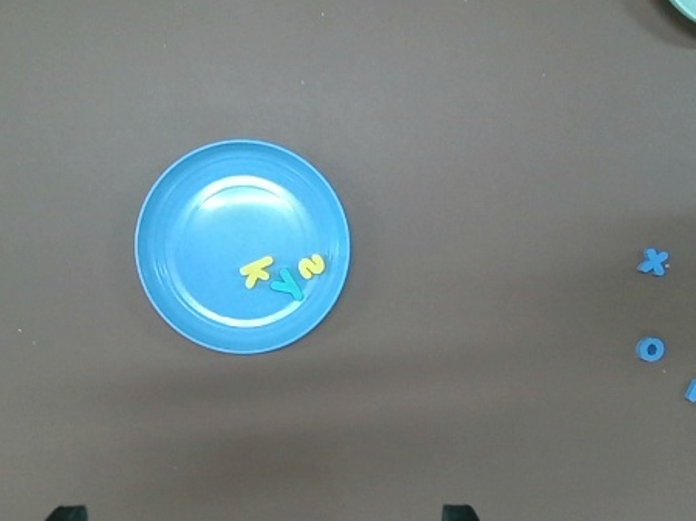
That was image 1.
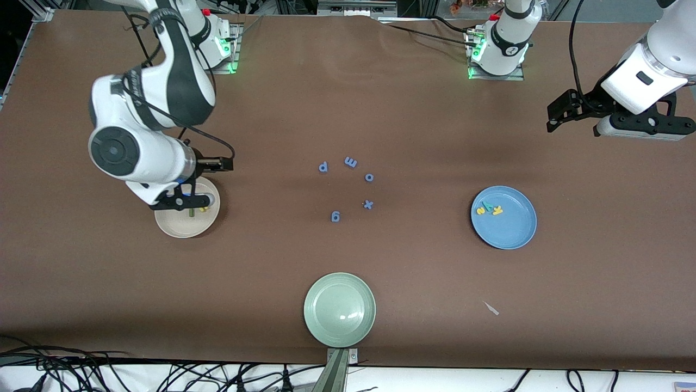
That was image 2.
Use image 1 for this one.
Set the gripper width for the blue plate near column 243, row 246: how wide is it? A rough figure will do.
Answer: 0.20 m
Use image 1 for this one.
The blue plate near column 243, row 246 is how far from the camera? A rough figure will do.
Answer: 0.57 m
